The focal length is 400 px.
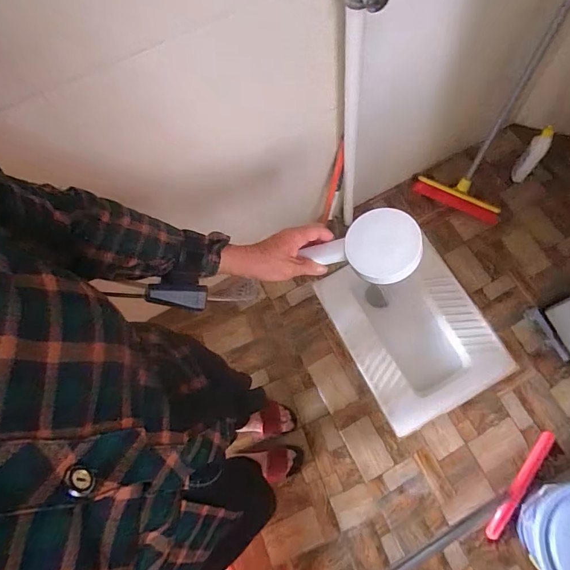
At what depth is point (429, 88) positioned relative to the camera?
3.364 ft

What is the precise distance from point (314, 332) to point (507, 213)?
0.81 meters

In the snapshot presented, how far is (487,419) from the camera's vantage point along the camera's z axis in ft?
3.69

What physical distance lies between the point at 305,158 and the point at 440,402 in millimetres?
801

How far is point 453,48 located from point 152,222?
90.0 cm

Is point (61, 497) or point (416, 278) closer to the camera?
point (61, 497)

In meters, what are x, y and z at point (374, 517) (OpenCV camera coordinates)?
(0.257, 0.651, 1.151)

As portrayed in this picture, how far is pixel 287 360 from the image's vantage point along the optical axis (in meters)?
1.28

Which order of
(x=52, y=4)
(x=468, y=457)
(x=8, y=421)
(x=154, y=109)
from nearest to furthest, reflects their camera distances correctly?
(x=8, y=421) → (x=52, y=4) → (x=154, y=109) → (x=468, y=457)

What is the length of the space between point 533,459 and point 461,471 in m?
0.19

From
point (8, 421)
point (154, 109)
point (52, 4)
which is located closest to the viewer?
point (8, 421)

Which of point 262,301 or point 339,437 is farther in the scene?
point 262,301

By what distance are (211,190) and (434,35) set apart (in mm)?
643

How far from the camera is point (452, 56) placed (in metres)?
0.95

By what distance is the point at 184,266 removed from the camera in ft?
1.66

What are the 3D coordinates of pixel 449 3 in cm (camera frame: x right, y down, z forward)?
(36.4, -62.5, 81.3)

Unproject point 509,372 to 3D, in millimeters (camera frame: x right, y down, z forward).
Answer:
(677, 263, 1150)

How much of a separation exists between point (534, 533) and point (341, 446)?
20.38 inches

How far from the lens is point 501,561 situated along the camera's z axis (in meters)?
1.05

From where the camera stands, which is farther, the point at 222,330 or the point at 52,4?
the point at 222,330

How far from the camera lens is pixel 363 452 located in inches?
46.64

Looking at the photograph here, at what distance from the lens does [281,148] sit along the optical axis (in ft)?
2.99

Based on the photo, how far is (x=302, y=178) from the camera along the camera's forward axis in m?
1.01
